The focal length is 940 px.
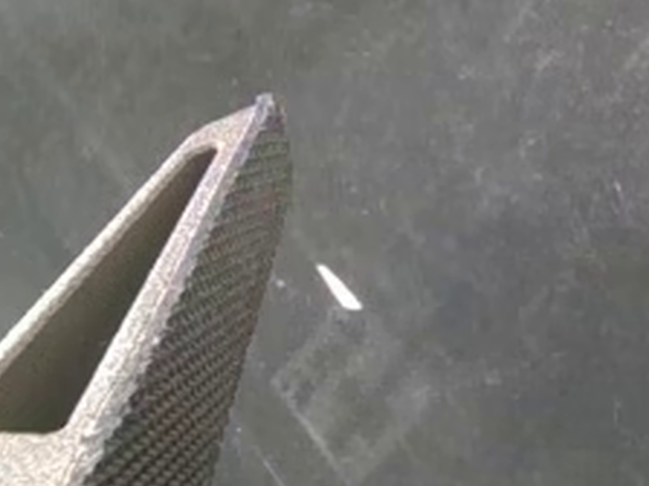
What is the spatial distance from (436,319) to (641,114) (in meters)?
0.09

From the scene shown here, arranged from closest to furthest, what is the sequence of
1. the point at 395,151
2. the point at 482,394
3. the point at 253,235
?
the point at 253,235 < the point at 482,394 < the point at 395,151

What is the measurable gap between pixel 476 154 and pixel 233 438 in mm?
137

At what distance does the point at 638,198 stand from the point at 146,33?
0.713 ft

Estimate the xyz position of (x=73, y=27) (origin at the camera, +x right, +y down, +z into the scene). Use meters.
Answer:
(-0.100, -0.090, 0.422)

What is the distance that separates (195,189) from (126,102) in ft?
0.95

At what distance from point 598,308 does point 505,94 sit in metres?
0.08

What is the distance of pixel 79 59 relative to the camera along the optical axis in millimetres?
418

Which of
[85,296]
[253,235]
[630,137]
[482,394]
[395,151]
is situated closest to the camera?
[85,296]

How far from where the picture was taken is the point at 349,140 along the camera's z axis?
1.094ft

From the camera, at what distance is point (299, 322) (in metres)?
0.34

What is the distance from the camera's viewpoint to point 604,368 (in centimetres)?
27.2

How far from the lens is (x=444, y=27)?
0.31m

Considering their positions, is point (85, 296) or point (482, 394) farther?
point (482, 394)

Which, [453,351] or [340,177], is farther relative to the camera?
[340,177]

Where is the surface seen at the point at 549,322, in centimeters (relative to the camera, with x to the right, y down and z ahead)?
(6.8, 2.5, 28.3)

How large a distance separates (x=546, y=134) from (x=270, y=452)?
14.8cm

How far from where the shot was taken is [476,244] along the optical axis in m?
0.30

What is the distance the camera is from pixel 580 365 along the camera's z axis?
276 millimetres

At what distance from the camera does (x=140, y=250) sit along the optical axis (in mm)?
116

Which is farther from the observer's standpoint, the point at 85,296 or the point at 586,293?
the point at 586,293

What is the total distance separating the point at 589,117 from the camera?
10.99 inches

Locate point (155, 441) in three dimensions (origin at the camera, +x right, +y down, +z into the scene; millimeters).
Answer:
(-16, 20, 102)
